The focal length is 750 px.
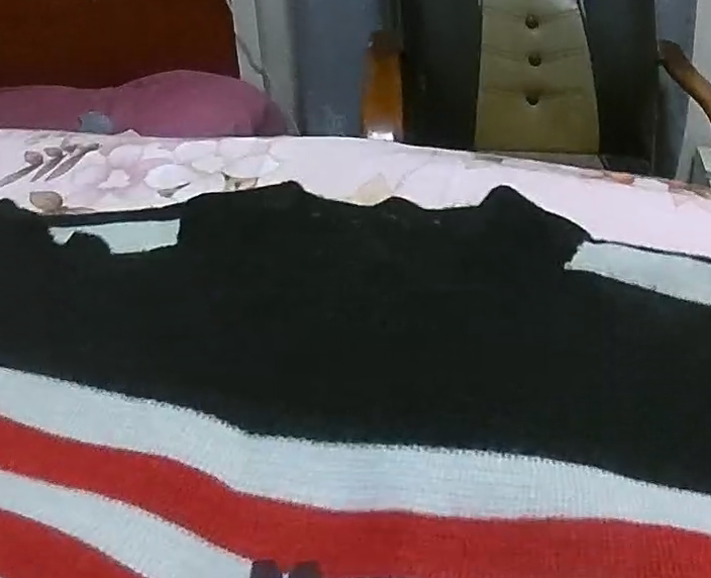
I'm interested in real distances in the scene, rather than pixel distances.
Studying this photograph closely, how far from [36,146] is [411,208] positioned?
0.244m

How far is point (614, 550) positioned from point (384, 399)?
6.8 centimetres

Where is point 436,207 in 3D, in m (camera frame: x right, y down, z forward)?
(0.036, -0.037, 0.333)

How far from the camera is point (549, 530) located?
0.528 feet

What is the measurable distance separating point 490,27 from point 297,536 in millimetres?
1215

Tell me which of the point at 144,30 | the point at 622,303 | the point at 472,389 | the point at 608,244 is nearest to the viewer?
the point at 472,389

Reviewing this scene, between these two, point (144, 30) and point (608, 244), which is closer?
point (608, 244)

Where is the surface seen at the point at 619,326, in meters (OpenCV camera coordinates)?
(0.088, 0.010, 0.240)

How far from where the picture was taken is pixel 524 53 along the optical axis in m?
1.234

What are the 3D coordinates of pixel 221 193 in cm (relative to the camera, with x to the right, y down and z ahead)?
(-6.0, -4.4, 33.6)

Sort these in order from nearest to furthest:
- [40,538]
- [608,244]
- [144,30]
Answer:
[40,538] → [608,244] → [144,30]

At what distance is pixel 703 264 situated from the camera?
0.277 m

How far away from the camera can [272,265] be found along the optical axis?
24.7cm

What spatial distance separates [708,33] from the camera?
1.402 metres

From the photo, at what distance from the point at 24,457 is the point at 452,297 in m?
0.148

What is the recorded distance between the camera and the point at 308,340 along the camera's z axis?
0.210 metres

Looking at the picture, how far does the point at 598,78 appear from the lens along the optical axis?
1.246m

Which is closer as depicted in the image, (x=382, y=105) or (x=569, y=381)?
(x=569, y=381)

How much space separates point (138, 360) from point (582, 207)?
0.221 metres

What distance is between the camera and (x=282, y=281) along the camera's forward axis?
23.9cm

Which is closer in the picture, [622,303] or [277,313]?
[277,313]

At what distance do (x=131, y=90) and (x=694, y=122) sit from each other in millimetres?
1196

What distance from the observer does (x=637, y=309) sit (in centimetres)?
24.9
